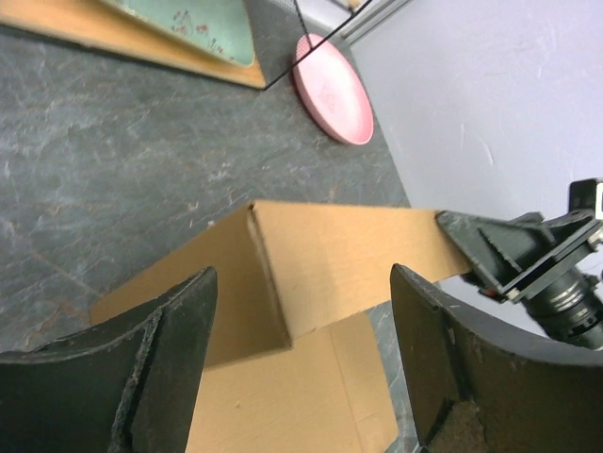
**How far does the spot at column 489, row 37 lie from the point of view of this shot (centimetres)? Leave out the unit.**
67

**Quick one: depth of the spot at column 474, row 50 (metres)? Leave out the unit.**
0.69

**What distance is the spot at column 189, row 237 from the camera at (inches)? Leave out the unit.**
13

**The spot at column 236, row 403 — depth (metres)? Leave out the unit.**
0.32

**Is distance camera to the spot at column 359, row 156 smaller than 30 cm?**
nope

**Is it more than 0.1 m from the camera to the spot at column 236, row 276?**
yep

